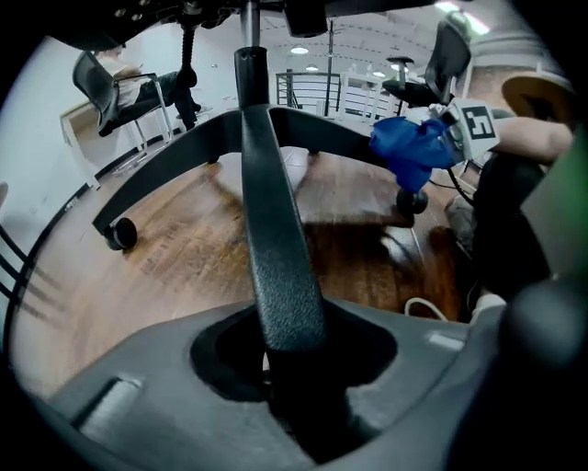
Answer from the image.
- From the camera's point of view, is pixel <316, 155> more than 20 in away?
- no
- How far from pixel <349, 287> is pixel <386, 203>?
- approximately 8.7 in
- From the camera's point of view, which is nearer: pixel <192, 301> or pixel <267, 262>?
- pixel <267, 262>
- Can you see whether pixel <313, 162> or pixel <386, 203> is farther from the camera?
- pixel <313, 162>
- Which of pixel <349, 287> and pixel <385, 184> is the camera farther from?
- pixel <385, 184>
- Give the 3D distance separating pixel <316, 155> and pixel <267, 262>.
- approximately 17.6 in
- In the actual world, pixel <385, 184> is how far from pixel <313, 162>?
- approximately 8.4 in
